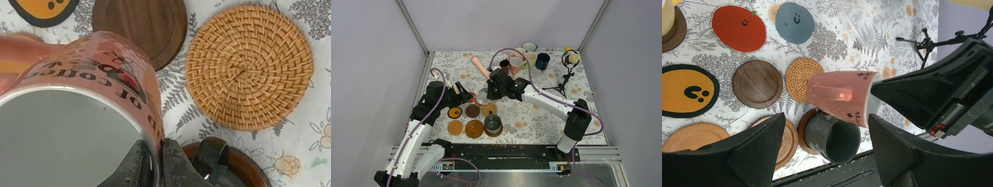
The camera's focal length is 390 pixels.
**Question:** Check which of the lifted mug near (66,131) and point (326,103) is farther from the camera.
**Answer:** point (326,103)

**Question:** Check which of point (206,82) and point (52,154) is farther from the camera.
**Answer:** point (206,82)

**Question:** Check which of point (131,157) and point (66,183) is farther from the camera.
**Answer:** point (66,183)

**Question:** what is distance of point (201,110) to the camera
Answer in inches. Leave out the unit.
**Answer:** 12.7

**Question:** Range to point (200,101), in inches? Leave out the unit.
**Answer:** 12.7

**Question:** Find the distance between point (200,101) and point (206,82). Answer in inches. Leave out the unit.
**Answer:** 0.7

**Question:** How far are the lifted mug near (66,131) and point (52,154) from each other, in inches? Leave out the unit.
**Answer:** 0.4

